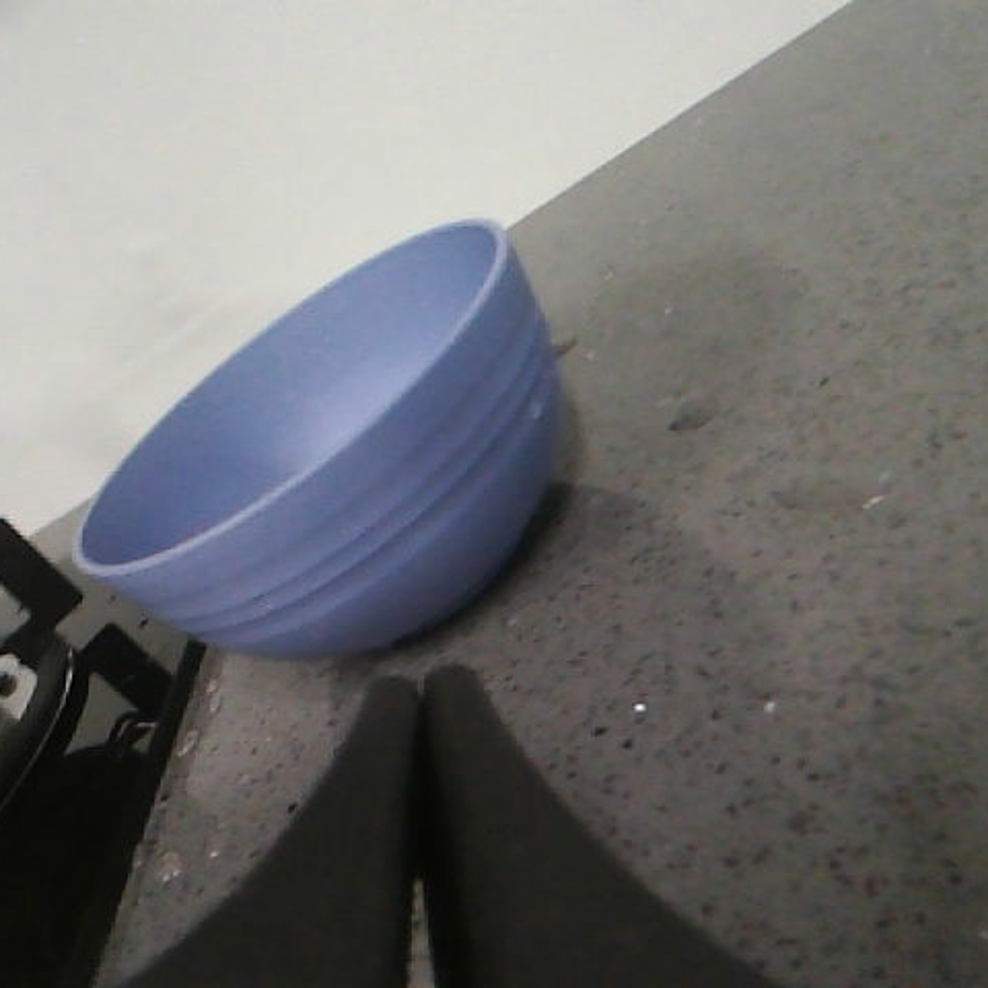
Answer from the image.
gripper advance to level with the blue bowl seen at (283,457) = 9.2 inches
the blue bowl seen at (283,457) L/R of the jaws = left
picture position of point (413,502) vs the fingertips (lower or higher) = higher
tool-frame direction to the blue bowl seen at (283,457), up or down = down
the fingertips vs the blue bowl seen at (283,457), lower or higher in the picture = lower
